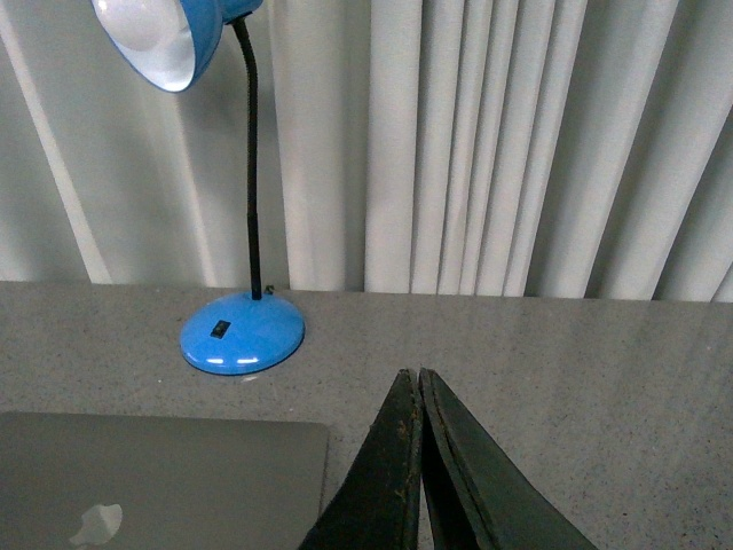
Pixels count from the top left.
<question>I want the one farther from the camera, point (x=215, y=517) or point (x=546, y=399).</question>
<answer>point (x=546, y=399)</answer>
<question>is point (x=457, y=122) nearer to camera compared to point (x=452, y=437)
Return a boolean.</question>
<answer>False</answer>
<question>Tell me the distance from the viewpoint to point (x=285, y=342). [mm] Leave out the unit.</question>
<answer>504</answer>
